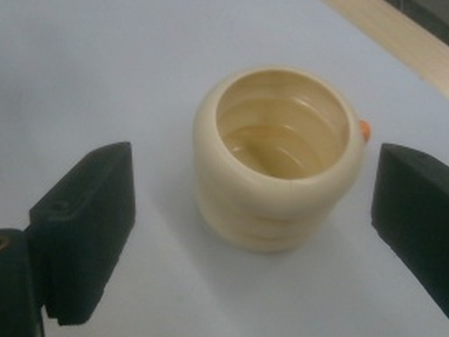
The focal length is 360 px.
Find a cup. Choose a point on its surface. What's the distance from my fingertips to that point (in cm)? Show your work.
Where the fingertips would meet: pixel (248, 159), depth ~ 11.2 cm
Cup: pixel (281, 137), depth ~ 27.2 cm
Ahead = object depth - fingertip depth = 27.2 - 11.2 = 16.0 cm
Right of the fingertips ~ 3.7 cm
Down from the fingertips ~ -0.7 cm
Total distance = sqrt(ahead**2 + right**2 + down**2) = sqrt(16.0**2 + 3.7**2 + (-0.7)**2) = 16.4 cm
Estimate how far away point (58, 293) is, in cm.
6.7
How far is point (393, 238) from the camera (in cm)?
9.0
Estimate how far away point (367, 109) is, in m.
0.351
